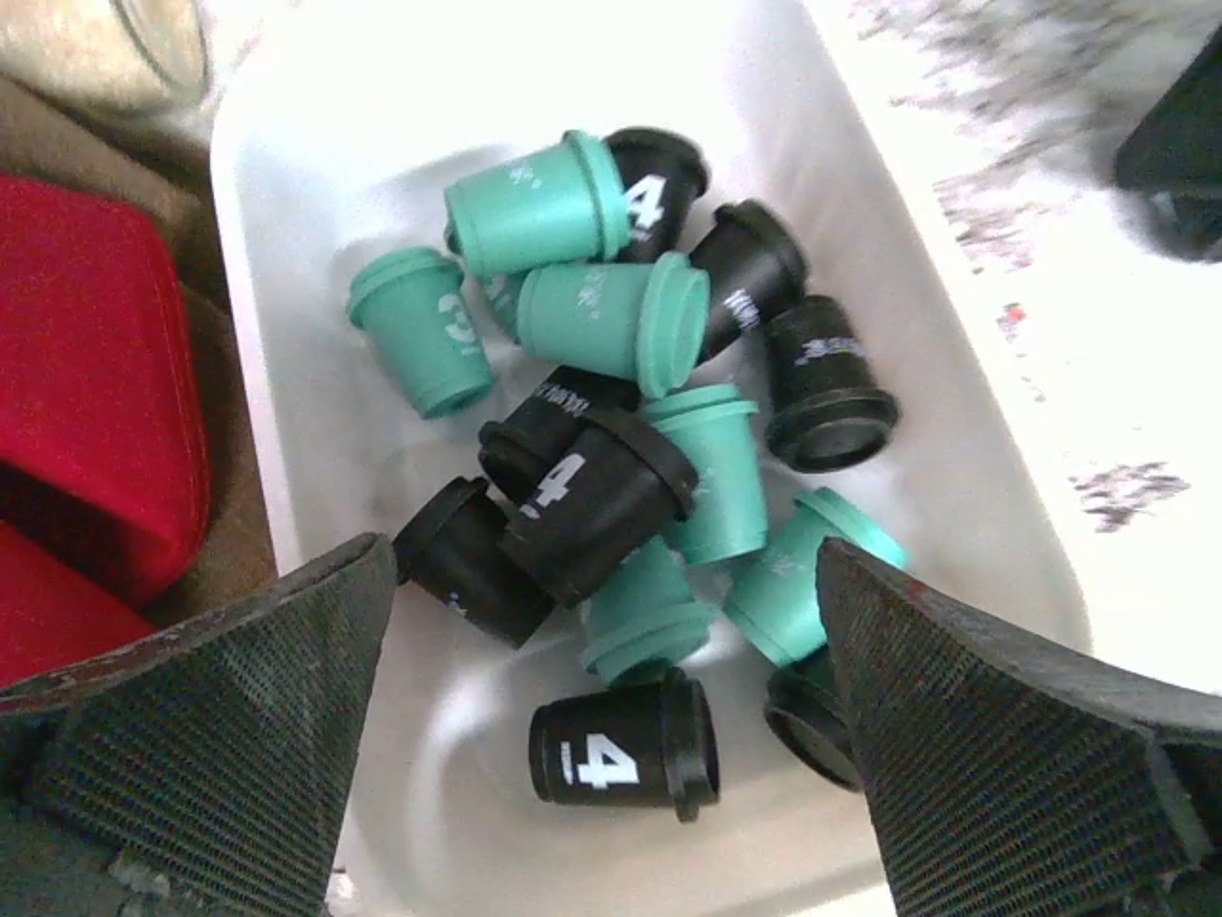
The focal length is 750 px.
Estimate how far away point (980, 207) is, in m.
0.244
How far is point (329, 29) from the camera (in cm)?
19.9
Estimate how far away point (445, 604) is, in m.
0.195
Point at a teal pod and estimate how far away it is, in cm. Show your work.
Location: (405, 300)
Endpoints: (392, 252), (441, 415)
Size in pixels = sqrt((441 - 392)^2 + (415 - 252)^2) = 170 px
Physical size: about 4.7 cm
Distance from the camera = focal length * physical size / size in pixels = 750 * 4.7 / 170 = 20.7 cm
